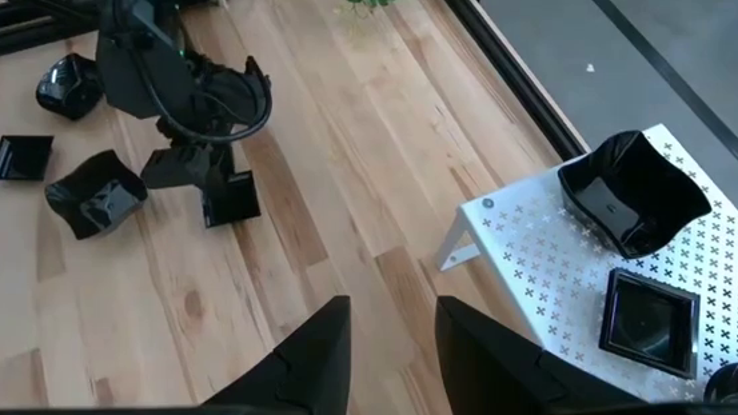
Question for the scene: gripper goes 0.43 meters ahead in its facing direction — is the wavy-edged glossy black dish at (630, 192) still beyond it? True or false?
false
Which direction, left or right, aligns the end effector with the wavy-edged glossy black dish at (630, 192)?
right
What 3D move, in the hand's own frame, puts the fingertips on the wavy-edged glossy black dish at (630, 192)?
0.212 meters right, 0.034 meters down, 0.247 meters forward
